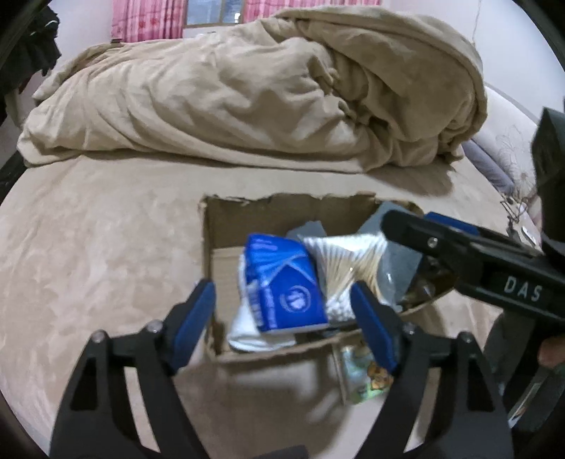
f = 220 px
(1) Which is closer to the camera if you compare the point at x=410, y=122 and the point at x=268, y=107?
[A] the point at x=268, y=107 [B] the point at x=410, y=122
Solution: A
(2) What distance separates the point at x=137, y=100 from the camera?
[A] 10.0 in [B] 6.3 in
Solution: A
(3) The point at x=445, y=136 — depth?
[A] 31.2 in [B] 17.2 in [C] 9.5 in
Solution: B
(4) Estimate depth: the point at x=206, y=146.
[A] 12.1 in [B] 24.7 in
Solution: A
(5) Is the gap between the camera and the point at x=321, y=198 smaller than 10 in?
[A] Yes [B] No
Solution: A
